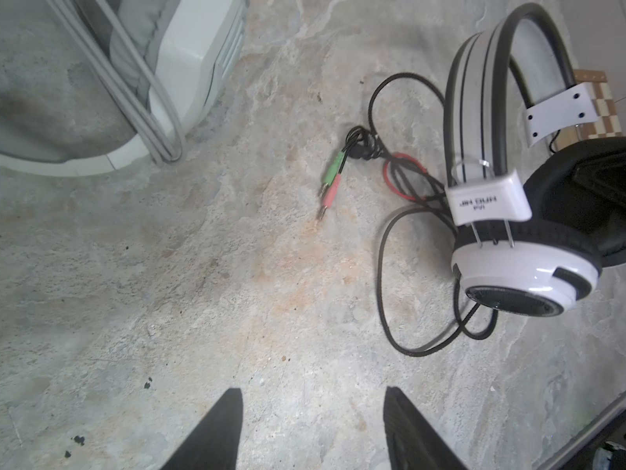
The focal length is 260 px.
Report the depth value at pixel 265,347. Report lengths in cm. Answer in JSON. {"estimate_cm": 21.5}
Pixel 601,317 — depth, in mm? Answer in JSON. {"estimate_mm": 378}
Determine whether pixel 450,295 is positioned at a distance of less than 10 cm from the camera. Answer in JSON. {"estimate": false}
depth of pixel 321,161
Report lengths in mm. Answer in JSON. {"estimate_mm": 264}
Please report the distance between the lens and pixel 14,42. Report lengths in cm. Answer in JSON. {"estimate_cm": 19.7}
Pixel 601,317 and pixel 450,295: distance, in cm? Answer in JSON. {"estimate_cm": 28.8}
